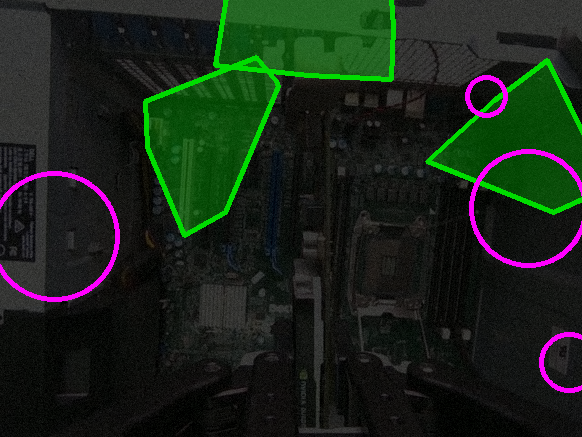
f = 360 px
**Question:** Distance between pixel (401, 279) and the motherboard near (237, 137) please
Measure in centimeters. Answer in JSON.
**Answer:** {"value_cm": 21.0}

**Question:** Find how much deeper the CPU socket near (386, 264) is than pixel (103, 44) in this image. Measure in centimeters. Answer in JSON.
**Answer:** {"value_cm": 12.6}

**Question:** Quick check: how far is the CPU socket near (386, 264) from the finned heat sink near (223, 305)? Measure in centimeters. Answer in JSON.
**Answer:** {"value_cm": 16.4}

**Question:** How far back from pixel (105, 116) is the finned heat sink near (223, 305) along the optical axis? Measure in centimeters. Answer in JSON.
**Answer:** {"value_cm": 9.0}

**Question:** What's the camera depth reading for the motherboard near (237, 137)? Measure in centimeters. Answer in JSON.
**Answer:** {"value_cm": 34.2}

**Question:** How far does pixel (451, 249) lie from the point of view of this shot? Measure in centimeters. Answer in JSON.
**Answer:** {"value_cm": 35.2}

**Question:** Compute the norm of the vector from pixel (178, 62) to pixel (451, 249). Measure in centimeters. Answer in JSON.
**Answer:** {"value_cm": 29.2}

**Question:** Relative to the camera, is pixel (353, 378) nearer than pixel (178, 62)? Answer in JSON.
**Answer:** {"value": true}

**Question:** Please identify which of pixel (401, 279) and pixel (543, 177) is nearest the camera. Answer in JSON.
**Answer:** {"value": "pixel (543, 177)"}

